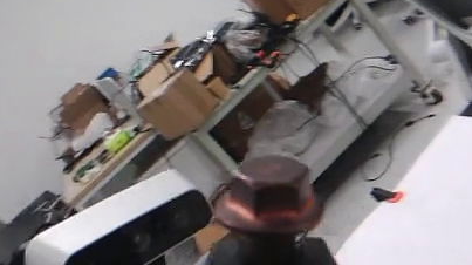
Q: 0.5 m wide hole, the box located at (x=182, y=103) pass or not
A: Yep
Q: What is the depth value of the box located at (x=182, y=103)? Round it.
A: Roughly 2.1 m
